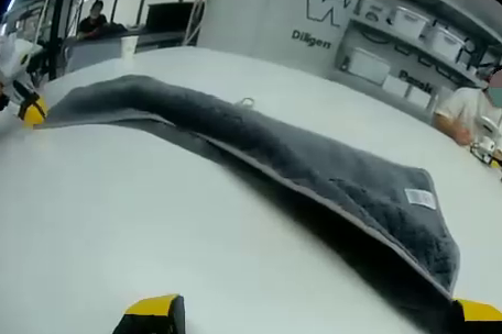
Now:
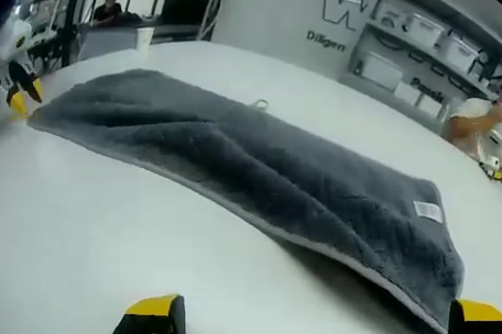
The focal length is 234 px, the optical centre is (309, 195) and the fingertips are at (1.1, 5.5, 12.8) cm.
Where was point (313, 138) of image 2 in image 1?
[301, 133]
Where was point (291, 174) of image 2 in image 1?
[280, 166]
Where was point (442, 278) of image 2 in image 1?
[435, 263]
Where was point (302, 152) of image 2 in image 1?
[290, 145]
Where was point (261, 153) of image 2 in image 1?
[250, 147]
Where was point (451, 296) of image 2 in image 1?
[446, 282]
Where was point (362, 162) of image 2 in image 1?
[353, 153]
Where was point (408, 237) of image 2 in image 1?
[399, 222]
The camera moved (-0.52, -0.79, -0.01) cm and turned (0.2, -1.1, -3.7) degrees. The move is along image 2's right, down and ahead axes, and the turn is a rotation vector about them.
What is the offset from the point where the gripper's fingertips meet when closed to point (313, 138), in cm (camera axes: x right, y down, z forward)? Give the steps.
Match in image 1: (301, 133)
Lens distortion: small
With the camera's turn undone = (301, 133) rotated by (-0.2, 1.1, 3.7) degrees = (309, 134)
Parallax in x = 309 - 313 = -4 px, too small to triangulate
Depth by eye ~ 35.6 cm
Right of the camera ~ 0.5 cm
Down from the camera ~ -8.8 cm
Offset = (right, down, depth) - fingertips = (0.5, -8.8, 35.6) - (1.1, 5.5, 12.8) = (-0.6, -14.3, 22.8) cm
Is that point where the fingertips would close? no
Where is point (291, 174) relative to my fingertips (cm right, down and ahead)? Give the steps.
Match in image 1: (280, 166)
Lens distortion: small
With the camera's turn undone = (280, 166) rotated by (-0.2, 1.1, 3.7) degrees = (286, 165)
Parallax in y = 165 - 174 = -9 px, too small to triangulate
Depth by eye ~ 24.2 cm
Right of the camera = (x - centre x) * depth / focal length = (291 - 309) * 24.2 / 234 = -1.9 cm
Down from the camera = (y - centre y) * depth / focal length = (174 - 195) * 24.2 / 234 = -2.2 cm
Offset = (right, down, depth) - fingertips = (-1.9, -2.2, 24.2) - (1.1, 5.5, 12.8) = (-3.0, -7.7, 11.4) cm
Is that point where the fingertips would close? no
